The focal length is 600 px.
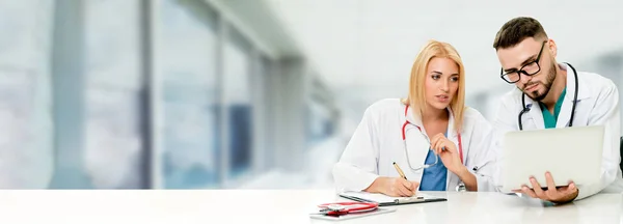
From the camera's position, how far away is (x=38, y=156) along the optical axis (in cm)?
368

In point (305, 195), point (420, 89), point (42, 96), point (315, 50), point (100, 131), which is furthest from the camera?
point (315, 50)

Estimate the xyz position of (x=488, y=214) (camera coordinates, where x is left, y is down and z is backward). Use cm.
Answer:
(-46, 26, -154)

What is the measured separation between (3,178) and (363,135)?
2386 millimetres

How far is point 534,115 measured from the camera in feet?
6.95

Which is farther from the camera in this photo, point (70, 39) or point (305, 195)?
point (70, 39)

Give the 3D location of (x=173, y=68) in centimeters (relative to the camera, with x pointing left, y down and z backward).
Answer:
(123, -39, -534)

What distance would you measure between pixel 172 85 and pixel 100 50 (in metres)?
1.10

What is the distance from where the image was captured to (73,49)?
12.8 feet

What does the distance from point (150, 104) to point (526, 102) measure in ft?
10.6

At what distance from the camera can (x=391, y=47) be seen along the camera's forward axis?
20.2 ft

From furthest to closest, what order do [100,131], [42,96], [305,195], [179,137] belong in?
[179,137], [100,131], [42,96], [305,195]

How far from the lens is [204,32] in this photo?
224 inches

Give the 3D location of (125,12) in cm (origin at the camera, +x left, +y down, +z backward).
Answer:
(141, -75, -450)

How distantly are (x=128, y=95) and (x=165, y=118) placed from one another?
69 cm

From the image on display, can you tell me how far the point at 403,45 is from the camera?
244 inches

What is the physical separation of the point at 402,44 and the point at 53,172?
12.1 ft

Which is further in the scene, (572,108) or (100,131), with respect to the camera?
(100,131)

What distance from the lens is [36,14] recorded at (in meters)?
3.65

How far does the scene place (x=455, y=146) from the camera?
7.21 ft

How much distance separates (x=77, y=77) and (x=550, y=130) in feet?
10.6

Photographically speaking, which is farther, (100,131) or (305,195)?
(100,131)

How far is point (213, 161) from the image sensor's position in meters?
5.91
